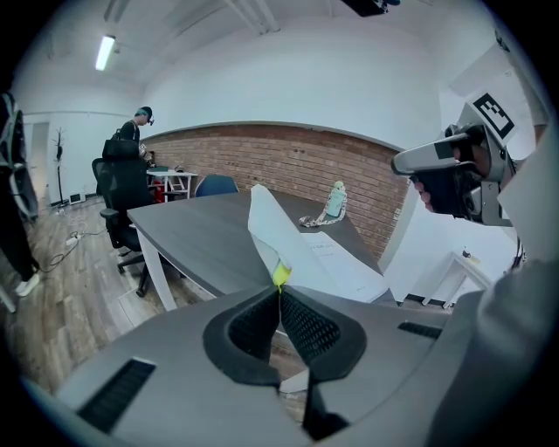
The depth at the point at (230, 134) is 61.1 in.
Measured from the camera, the point at (251, 175) is 62.8 in away.
From where the picture was taken, the point at (169, 237) is about 10.7 in away.
The point at (389, 272) is at a depth of 44.2 in.
